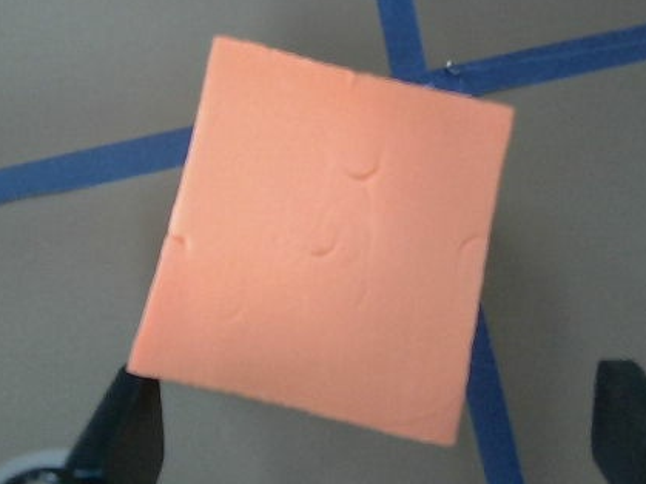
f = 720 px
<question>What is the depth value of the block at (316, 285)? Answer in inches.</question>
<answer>5.2in</answer>
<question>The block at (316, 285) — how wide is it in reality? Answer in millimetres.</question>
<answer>58mm</answer>
